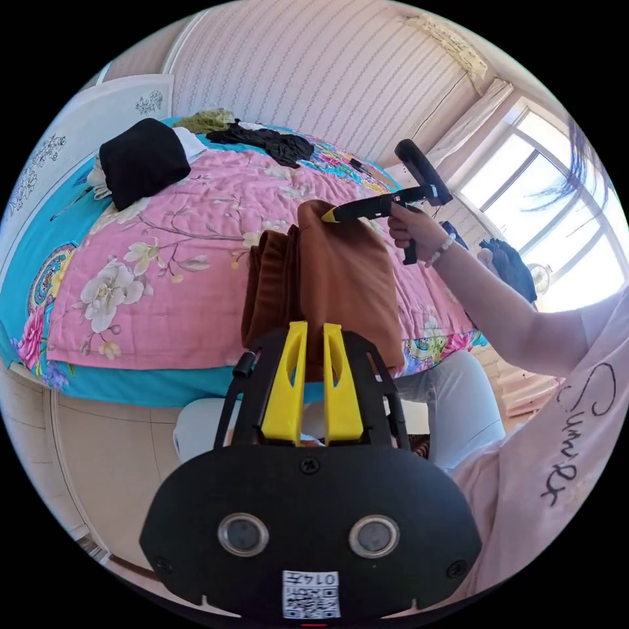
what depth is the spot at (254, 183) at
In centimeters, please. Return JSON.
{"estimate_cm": 42.4}

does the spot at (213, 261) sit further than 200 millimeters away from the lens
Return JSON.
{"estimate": true}

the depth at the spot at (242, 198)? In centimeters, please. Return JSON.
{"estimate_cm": 37.1}

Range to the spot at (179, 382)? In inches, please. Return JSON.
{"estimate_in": 8.4}

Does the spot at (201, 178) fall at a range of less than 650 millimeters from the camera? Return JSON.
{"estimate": true}

